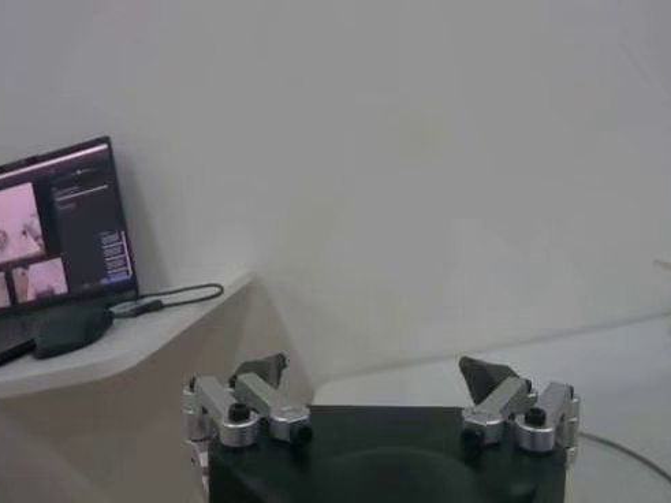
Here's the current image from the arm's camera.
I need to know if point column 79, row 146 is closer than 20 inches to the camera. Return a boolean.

false

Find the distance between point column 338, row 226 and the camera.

roughly 27 inches

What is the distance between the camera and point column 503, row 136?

roughly 25 inches

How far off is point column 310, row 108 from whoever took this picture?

roughly 27 inches

